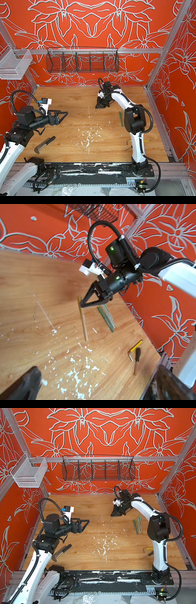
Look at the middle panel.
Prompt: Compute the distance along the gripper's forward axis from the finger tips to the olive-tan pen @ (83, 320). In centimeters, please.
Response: 35.4 centimeters

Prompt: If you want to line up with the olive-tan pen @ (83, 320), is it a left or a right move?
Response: left

